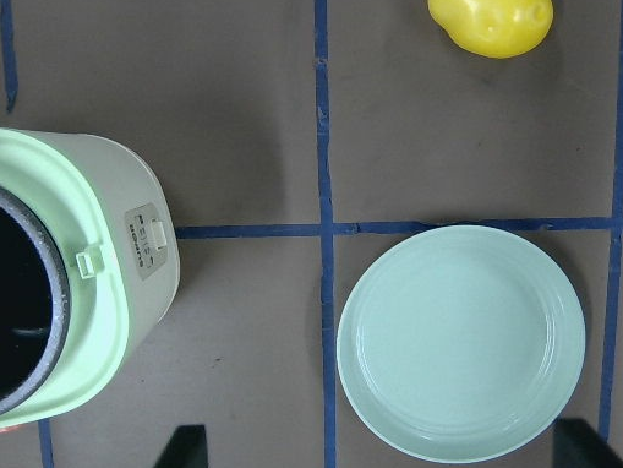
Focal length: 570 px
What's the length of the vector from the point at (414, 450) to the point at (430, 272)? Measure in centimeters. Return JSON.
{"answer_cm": 15.3}

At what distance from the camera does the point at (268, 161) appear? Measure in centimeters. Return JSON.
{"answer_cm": 46.0}

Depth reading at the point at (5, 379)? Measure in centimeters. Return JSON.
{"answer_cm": 33.7}

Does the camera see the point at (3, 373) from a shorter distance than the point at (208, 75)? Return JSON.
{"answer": true}

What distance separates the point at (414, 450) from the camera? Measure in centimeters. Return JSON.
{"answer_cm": 47.8}

